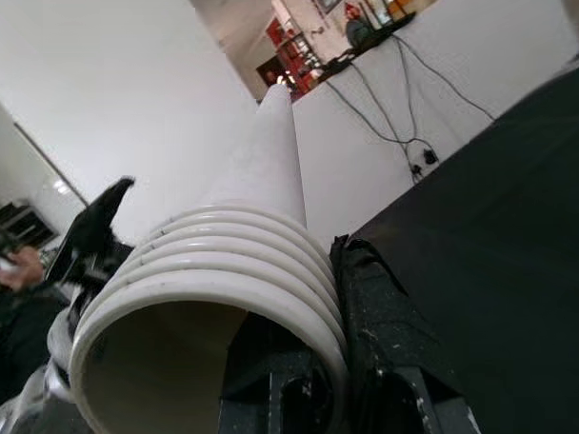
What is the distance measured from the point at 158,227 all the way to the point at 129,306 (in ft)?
0.062

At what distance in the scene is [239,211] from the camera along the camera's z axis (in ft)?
0.250

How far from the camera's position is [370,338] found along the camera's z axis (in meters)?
0.060

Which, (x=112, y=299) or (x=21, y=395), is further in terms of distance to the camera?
(x=21, y=395)

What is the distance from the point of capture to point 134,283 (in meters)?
0.062

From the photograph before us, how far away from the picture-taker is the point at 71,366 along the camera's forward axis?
0.211ft

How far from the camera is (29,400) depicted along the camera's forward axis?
9.90 inches

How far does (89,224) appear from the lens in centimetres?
23.2

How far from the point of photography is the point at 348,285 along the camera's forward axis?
72 mm

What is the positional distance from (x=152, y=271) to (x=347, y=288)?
35mm

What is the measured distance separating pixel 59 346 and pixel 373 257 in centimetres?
24.5

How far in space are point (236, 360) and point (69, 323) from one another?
0.240 metres

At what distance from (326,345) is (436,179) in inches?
16.34

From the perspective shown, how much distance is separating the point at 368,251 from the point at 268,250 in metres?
0.027

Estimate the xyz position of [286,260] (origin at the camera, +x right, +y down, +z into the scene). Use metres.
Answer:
(-0.001, 0.008, 0.067)

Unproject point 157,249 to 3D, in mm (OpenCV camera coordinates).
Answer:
(-23, 6, 67)

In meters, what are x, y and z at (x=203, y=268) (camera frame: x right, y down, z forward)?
(-0.014, 0.008, 0.062)

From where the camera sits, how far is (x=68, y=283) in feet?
0.755

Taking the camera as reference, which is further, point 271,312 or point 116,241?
point 116,241

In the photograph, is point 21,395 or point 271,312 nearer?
point 271,312

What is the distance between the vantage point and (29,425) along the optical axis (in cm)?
24.8
